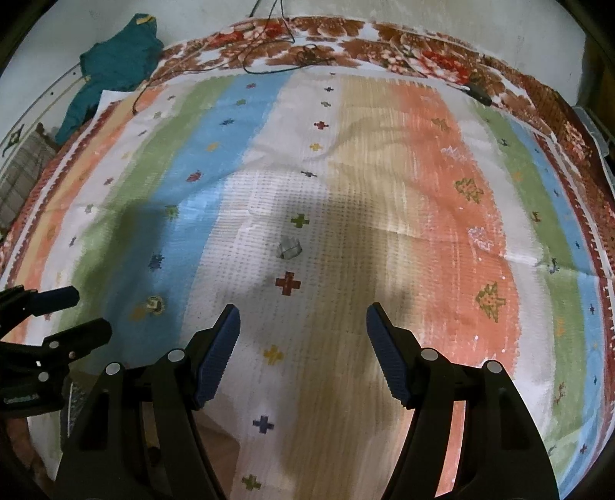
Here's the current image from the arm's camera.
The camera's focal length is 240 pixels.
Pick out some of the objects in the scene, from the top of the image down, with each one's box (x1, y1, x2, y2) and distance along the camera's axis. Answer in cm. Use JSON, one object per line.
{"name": "black plastic object", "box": [463, 82, 492, 107], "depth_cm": 35.9}
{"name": "small round metallic object", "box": [421, 348, 439, 361], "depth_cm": 7.3}
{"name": "small round metallic object", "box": [167, 349, 185, 362], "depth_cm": 7.1}

